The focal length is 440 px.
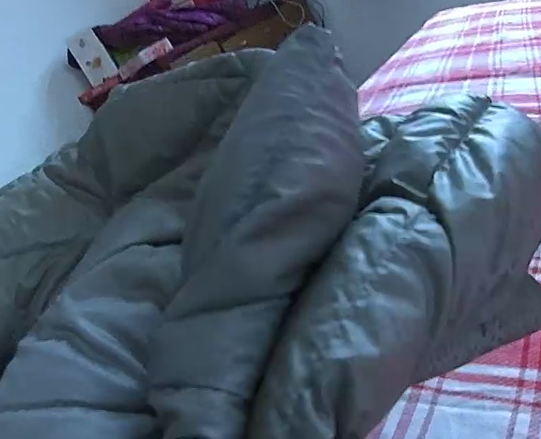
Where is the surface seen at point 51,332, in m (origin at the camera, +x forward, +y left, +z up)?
(0.126, 0.071, -0.035)

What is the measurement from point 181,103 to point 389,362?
137mm

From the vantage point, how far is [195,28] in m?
1.554

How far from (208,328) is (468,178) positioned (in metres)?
0.081

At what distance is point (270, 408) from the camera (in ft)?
0.272

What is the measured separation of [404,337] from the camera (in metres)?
0.093

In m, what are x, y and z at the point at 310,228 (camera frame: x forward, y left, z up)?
(0.100, -0.009, -0.002)

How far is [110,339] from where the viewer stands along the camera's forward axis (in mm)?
122

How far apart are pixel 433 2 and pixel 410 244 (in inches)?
82.67

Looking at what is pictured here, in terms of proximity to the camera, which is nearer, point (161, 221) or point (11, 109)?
point (161, 221)

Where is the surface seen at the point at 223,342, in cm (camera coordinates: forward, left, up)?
(9.5, 1.1, -2.7)

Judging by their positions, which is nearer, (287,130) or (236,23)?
(287,130)

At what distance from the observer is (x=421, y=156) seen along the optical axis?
12.3 cm

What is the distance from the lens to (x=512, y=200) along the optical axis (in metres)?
0.114

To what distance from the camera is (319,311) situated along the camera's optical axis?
9.2 cm

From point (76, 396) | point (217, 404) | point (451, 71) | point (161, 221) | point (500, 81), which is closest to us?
point (217, 404)

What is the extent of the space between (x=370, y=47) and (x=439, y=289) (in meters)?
2.254

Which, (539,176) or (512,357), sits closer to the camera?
(539,176)

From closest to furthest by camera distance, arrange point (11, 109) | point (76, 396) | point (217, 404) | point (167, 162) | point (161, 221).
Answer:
point (217, 404) → point (76, 396) → point (161, 221) → point (167, 162) → point (11, 109)

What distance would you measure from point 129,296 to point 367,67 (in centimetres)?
228.8

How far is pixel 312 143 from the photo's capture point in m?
0.103

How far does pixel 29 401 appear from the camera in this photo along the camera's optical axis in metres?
0.105

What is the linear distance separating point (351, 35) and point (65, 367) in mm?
2302
